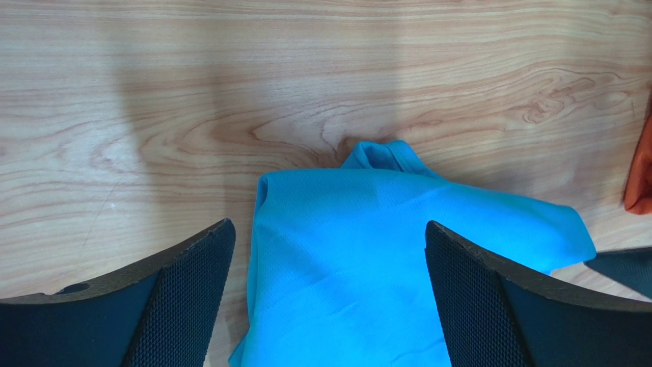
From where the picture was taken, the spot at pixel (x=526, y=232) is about 0.211 meters away.
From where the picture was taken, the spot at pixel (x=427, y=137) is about 0.226 meters away.
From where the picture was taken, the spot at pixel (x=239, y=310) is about 0.213 meters away.
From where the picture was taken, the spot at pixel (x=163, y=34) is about 0.150 meters away.
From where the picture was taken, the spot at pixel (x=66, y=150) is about 0.150 meters away.
